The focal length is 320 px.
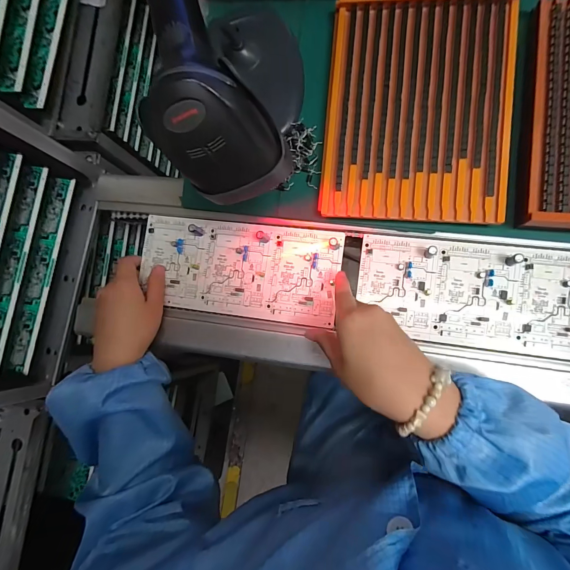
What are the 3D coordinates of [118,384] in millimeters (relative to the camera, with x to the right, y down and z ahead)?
(-156, 95, 317)

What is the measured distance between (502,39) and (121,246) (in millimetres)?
606

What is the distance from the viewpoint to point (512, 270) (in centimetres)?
32.3

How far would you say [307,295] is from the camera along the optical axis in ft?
1.23

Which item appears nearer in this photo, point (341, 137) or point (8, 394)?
point (341, 137)

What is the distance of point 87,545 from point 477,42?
2.113 feet

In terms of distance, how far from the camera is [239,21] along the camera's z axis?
1.321 feet

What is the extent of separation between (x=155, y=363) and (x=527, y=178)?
0.43m

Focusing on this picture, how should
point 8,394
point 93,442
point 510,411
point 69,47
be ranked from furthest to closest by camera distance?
point 69,47
point 8,394
point 93,442
point 510,411

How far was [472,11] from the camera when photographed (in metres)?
0.32

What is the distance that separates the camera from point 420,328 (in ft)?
1.12

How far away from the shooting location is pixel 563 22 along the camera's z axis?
303mm

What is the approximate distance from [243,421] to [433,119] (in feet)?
3.55

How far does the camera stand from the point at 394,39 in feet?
1.12

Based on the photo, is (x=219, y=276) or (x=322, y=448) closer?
(x=219, y=276)

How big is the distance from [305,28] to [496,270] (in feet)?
1.18

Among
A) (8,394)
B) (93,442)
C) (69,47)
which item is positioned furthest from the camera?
(69,47)

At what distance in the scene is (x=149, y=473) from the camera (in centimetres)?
35.9

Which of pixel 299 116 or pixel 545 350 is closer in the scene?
pixel 545 350

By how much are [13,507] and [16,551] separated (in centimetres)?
5.5

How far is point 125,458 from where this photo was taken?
1.141 ft

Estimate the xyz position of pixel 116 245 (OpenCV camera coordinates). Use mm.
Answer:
(-286, -66, 587)

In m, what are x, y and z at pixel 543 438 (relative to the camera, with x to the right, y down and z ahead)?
(0.187, 0.111, 0.209)
